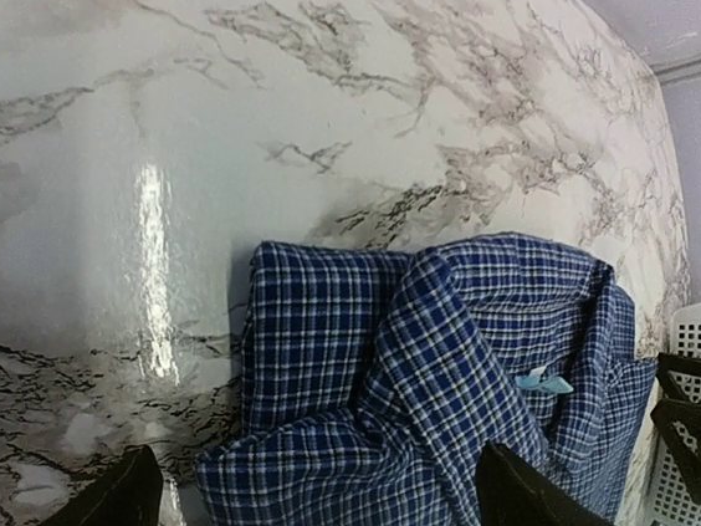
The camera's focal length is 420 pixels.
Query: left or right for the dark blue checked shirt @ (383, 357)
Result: Right.
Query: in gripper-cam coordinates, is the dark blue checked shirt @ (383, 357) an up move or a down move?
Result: Up.
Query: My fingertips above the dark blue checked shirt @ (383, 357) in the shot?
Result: Nope.
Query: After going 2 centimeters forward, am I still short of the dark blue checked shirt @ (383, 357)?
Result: Yep.
